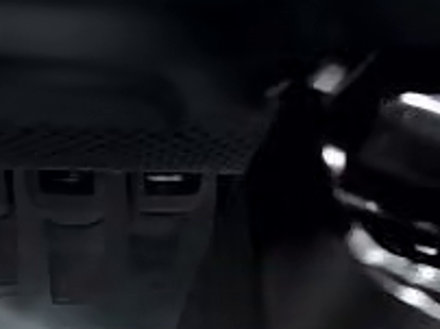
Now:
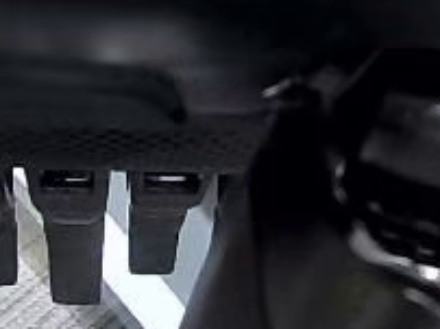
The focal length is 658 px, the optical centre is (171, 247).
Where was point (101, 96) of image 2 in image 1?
on the gripper
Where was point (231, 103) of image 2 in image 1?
on the gripper
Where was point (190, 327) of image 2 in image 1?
on the gripper
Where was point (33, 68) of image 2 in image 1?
on the gripper
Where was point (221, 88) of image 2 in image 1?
on the gripper
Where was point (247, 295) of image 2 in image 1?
on the gripper
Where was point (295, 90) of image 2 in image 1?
on the gripper
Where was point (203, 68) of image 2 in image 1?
on the gripper
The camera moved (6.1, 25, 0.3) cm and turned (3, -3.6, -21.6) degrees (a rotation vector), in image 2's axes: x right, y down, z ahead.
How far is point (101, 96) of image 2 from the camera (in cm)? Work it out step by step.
In image 1: it moves with the camera, so can't triangulate
Depth by eye ≈ 6.5 cm
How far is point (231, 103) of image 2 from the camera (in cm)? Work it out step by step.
In image 1: it moves with the camera, so can't triangulate
Depth by eye ≈ 6.7 cm
